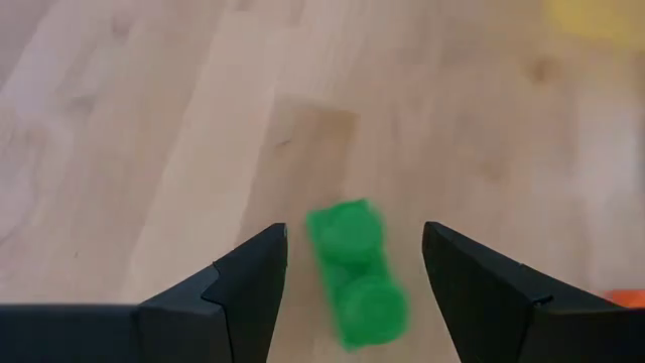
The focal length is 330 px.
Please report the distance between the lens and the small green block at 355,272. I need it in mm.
The camera sees the small green block at 355,272 at a depth of 136mm.
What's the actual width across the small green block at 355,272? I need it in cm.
Edge to edge, the small green block at 355,272 spans 2.9cm.
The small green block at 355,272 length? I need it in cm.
From one end to the other, the small green block at 355,272 is roughly 5.9cm.
